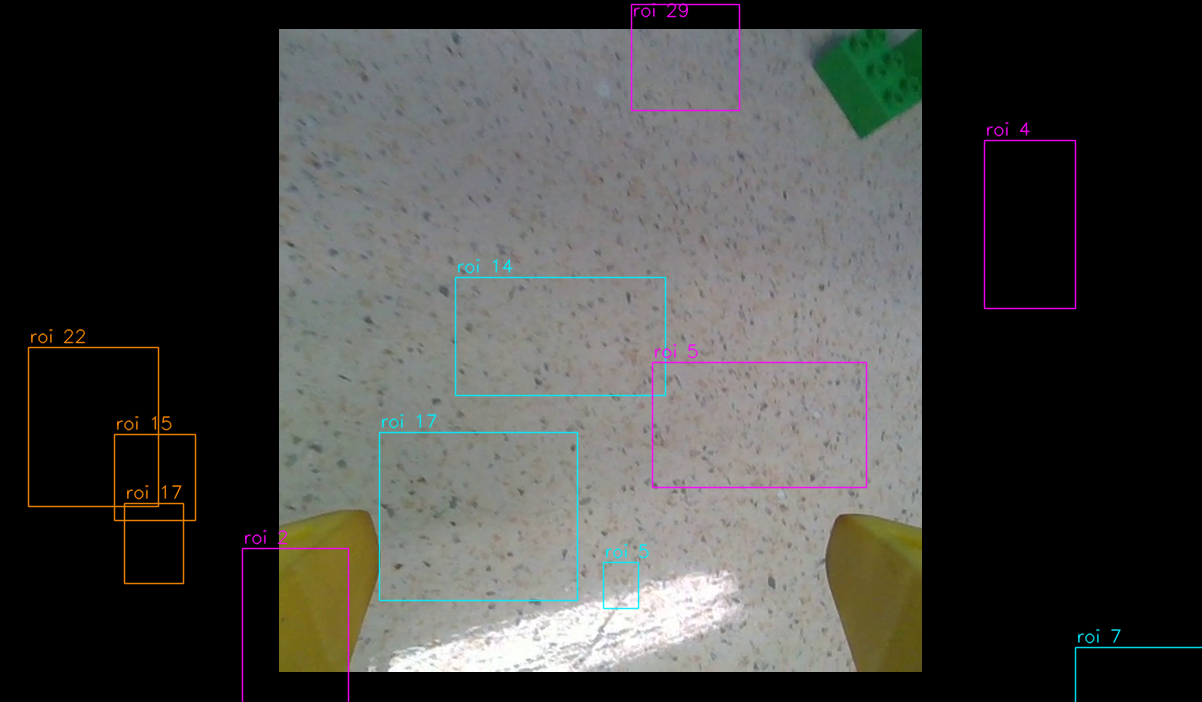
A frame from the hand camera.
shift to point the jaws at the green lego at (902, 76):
Right: 15.7 centimeters, up: 7.8 centimeters
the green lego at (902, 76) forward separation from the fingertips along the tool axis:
24.2 centimeters
